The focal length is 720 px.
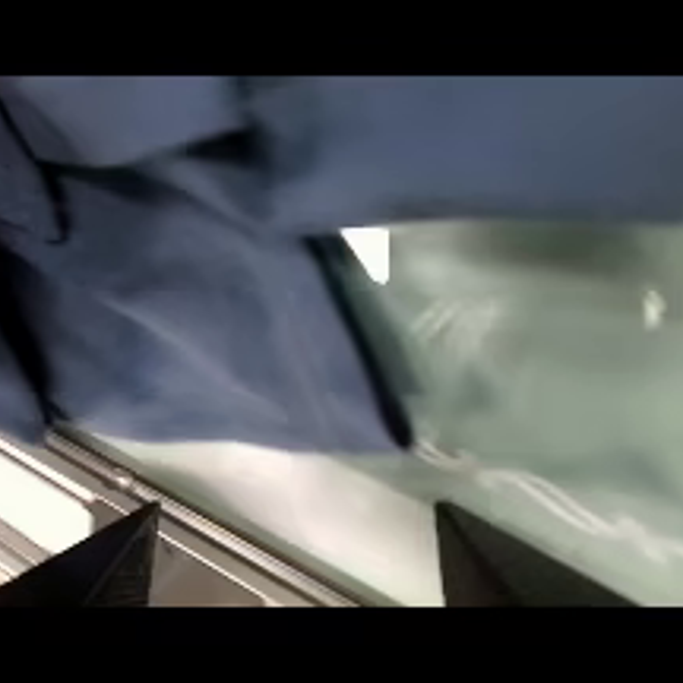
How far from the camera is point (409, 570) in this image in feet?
0.738

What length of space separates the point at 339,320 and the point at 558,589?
0.077 m

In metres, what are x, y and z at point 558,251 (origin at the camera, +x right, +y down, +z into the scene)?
(0.039, -0.016, 0.135)

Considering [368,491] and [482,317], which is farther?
[368,491]

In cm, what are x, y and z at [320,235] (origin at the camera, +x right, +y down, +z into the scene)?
(-0.5, -2.4, 16.7)

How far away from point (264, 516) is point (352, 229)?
0.455 ft

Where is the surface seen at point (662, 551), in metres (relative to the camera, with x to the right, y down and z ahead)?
(0.070, 0.046, 0.161)

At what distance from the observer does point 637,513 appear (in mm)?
160

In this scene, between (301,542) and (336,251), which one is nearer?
(336,251)

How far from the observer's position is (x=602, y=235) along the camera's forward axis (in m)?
0.129

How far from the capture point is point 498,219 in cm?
13.8

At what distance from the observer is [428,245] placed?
0.151m

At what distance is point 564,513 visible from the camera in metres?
0.172

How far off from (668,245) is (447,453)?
0.079 meters

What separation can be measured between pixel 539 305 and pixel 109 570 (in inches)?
4.06

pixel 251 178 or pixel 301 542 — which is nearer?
pixel 251 178

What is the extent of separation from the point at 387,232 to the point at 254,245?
0.040 m

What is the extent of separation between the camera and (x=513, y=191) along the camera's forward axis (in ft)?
0.434

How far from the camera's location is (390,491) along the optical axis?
8.15 inches

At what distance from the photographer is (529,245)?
0.138 meters

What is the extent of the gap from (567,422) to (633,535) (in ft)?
0.105
